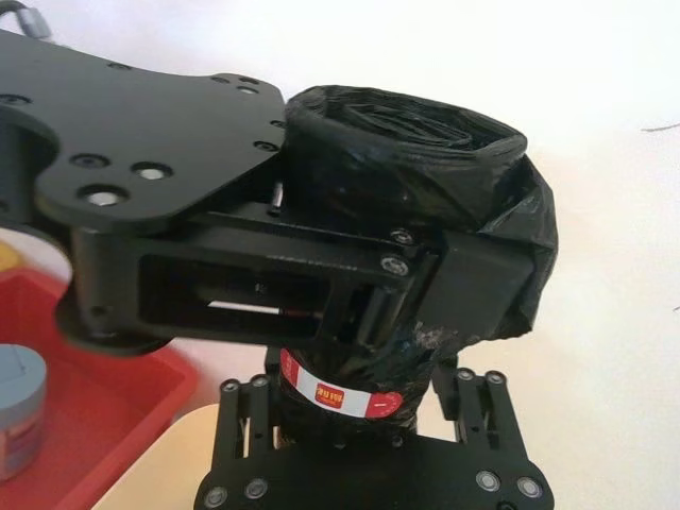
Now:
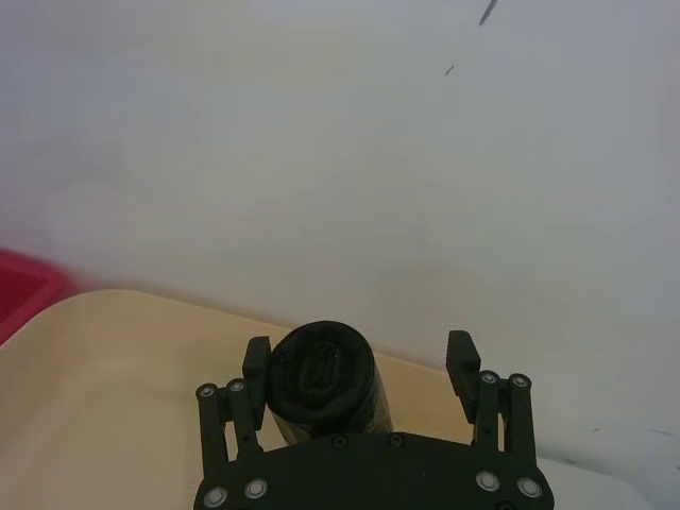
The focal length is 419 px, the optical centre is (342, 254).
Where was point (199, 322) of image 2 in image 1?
hidden
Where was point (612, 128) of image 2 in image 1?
out of view
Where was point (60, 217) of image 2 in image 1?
hidden
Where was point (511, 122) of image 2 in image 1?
out of view
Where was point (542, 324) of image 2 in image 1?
out of view
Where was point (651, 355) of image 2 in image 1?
out of view
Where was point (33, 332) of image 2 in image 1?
[165, 440]
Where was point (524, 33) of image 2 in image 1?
out of view
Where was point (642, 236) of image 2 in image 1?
out of view
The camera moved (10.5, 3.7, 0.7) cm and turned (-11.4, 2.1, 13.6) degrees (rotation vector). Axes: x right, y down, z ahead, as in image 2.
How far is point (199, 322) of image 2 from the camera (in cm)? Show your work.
In image 1: hidden, so can't triangulate
Depth by eye: about 30.5 cm
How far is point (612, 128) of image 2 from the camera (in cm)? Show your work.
In image 1: out of view, so can't triangulate
Depth by eye: about 19.3 cm
